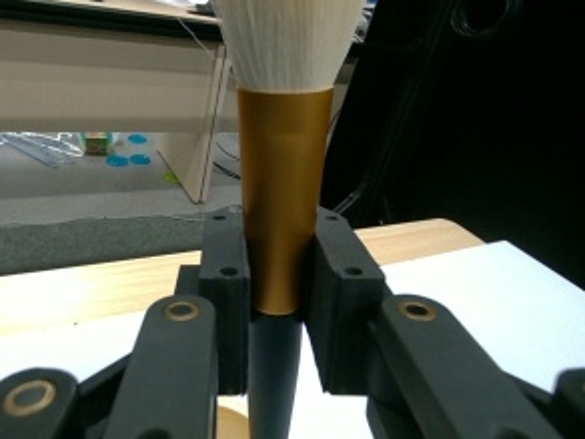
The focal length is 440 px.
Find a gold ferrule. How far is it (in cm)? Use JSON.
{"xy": [285, 119], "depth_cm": 7.8}
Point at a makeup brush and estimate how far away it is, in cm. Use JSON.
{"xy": [287, 13], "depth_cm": 6.8}
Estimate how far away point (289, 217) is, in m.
0.087
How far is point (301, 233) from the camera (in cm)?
9.0
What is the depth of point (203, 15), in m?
1.499
